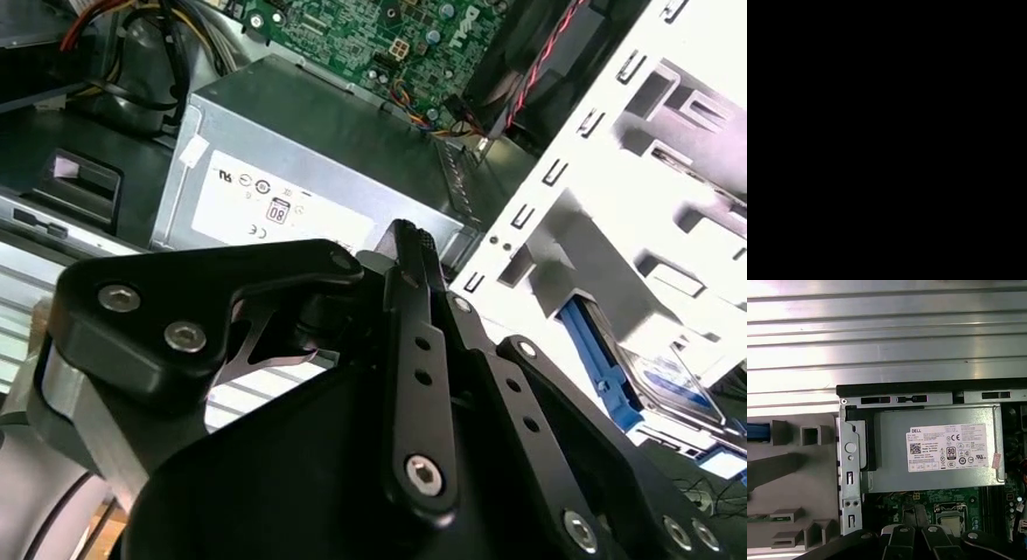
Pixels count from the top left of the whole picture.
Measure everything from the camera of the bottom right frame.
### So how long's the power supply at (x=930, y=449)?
120 mm

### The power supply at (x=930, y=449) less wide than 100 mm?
Yes

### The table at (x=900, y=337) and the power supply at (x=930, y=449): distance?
236 mm

